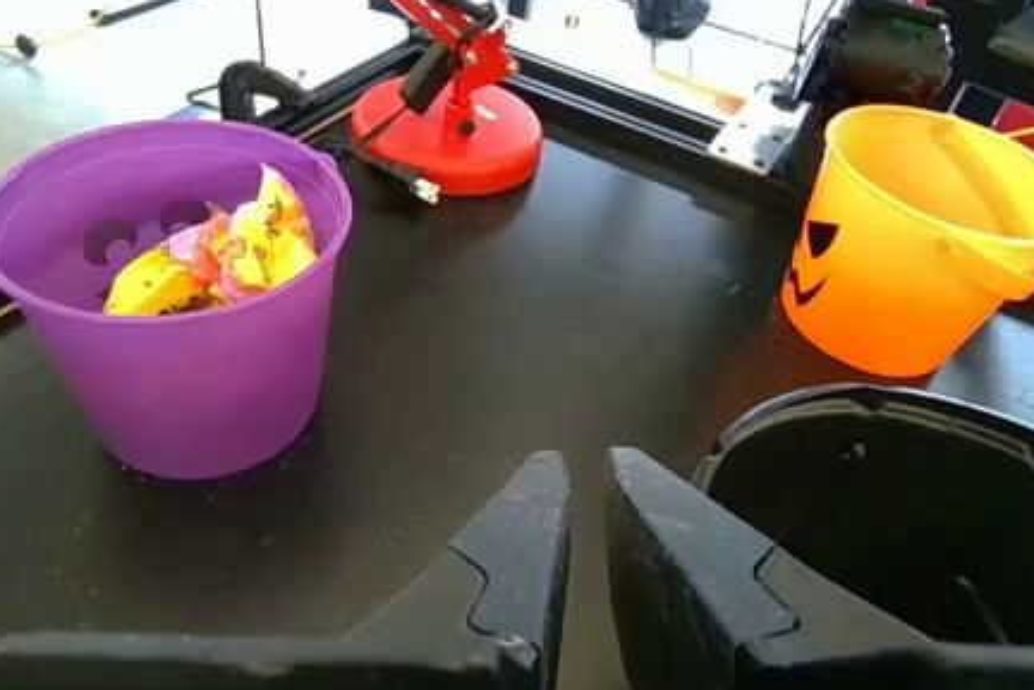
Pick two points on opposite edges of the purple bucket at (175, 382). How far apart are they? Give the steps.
Real size ≈ 16.0 cm
Edges: (118, 457), (181, 123)
Size in pixels = √((181 − 118)² + (457 − 123)²) = 340 px
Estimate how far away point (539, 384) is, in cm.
43.9
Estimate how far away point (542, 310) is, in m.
0.486
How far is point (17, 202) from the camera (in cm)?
32.9
